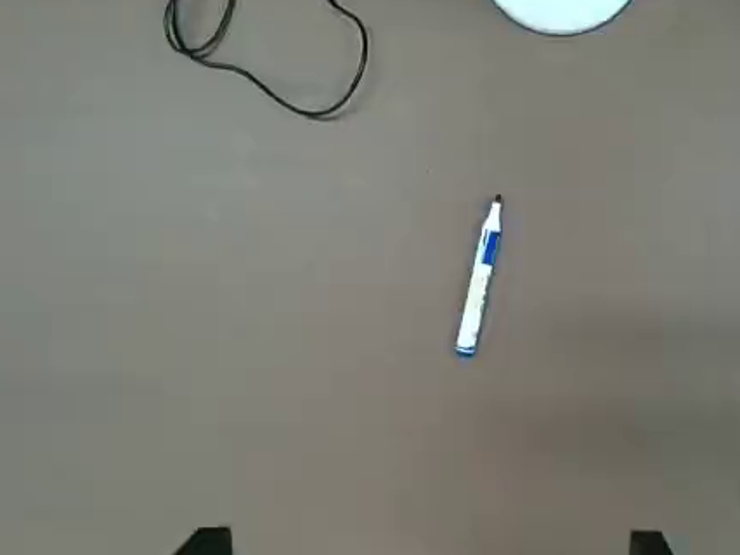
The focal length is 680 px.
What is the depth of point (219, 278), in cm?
56.0
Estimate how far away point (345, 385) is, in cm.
57.2
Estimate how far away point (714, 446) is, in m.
0.585
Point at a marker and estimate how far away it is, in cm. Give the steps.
Location: (493, 226)
Edge pixels: (463, 356), (498, 195)
Size in pixels = √((498 - 463)² + (356 - 195)²) = 165 px
True size ≈ 13.6 cm
Distance from the camera = focal length · true size / size in pixels = 680 · 13.6 / 165 = 56.0 cm
